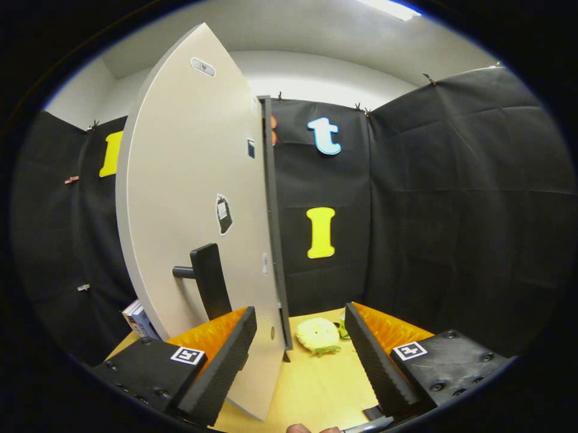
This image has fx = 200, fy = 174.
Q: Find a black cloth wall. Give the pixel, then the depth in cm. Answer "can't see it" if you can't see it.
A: (450, 228), 62.5 centimeters
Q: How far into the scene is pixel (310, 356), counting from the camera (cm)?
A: 52.4 centimeters
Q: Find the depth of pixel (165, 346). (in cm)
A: 6.0 centimeters
